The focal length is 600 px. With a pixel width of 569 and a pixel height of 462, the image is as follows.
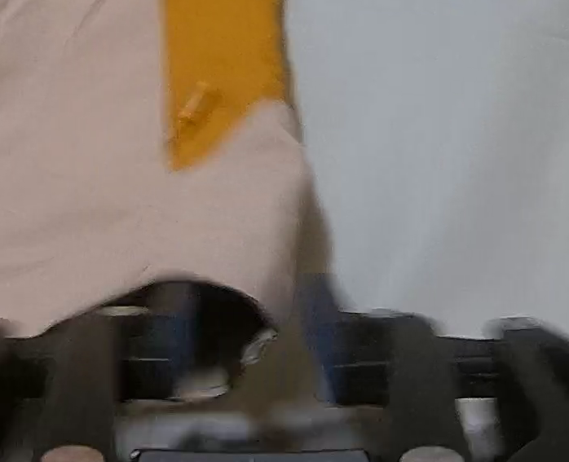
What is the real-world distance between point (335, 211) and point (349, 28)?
0.389 feet

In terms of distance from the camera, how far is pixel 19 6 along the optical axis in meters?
0.318

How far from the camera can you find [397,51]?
318 millimetres

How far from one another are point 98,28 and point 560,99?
255 millimetres

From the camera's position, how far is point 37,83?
29.0 cm

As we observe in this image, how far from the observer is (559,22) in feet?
1.063

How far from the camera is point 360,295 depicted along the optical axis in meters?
0.256

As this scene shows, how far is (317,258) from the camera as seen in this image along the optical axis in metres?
0.265

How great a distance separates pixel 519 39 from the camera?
0.318m

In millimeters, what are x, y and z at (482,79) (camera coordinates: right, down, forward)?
(107, -78, 307)

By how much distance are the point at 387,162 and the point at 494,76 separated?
0.084m

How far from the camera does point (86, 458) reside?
60 mm

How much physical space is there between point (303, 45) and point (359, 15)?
0.040 m

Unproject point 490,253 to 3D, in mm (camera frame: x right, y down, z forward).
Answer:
(92, 12, 263)

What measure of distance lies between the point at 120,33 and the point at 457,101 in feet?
0.596

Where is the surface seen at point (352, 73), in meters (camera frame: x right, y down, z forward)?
(0.036, -0.082, 0.313)

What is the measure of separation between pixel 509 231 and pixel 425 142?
0.060 m

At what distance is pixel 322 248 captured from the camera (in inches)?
10.52
